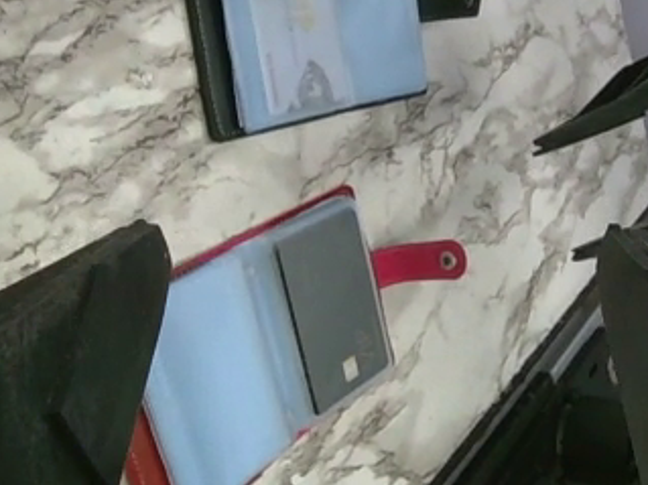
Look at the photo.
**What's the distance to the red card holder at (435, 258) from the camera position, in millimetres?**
about 420 millimetres

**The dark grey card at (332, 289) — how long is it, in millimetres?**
about 87 millimetres

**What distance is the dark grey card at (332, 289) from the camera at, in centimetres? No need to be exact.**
about 39 centimetres

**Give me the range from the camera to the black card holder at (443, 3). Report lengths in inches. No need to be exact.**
about 18 inches

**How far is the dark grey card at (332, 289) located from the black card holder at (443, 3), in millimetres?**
about 182 millimetres

